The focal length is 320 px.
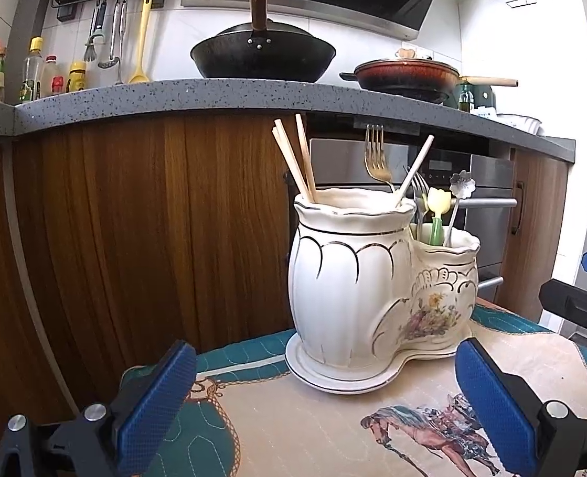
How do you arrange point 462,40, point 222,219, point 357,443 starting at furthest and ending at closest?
point 462,40 → point 222,219 → point 357,443

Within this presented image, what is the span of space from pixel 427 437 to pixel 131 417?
0.666 ft

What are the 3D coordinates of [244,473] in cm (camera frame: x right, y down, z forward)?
(-3.4, 14.5, 16.1)

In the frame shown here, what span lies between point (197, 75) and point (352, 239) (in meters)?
0.92

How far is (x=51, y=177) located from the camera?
1.178 ft

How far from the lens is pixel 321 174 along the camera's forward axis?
512 millimetres

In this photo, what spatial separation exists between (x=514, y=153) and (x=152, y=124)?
0.84 metres

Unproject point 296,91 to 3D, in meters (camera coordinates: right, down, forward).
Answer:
(0.000, -0.211, 0.433)

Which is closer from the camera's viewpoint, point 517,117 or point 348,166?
point 348,166

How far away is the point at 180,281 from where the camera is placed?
469 millimetres

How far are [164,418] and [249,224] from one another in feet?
1.37

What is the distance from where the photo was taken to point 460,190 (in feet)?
0.95

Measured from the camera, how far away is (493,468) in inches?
5.55

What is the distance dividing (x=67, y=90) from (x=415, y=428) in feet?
3.41

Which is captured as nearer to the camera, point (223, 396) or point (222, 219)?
point (223, 396)

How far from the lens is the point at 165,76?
2.791 ft

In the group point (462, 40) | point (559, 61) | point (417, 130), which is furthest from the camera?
point (462, 40)

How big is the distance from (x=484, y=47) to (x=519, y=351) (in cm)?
140.9

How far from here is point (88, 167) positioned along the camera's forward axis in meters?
0.38

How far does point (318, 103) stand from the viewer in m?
0.45

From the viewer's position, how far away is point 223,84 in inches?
15.55

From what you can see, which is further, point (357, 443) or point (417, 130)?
point (417, 130)

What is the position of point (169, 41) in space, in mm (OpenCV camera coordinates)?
(-401, -616, 823)
